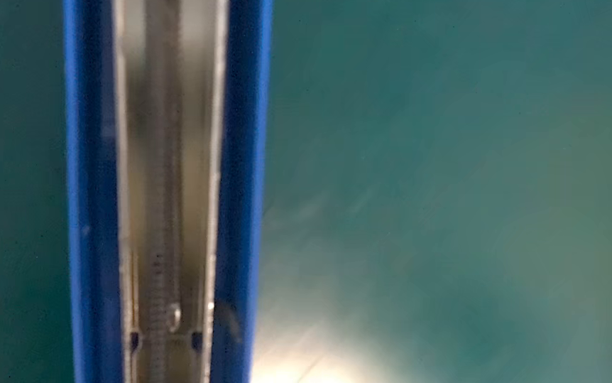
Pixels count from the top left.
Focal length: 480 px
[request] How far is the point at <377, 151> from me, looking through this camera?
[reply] Maybe 10.1 cm.
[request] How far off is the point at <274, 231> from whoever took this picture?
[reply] Maybe 9.5 cm.
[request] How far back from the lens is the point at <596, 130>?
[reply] The point at <596, 130> sits about 11.8 cm away.
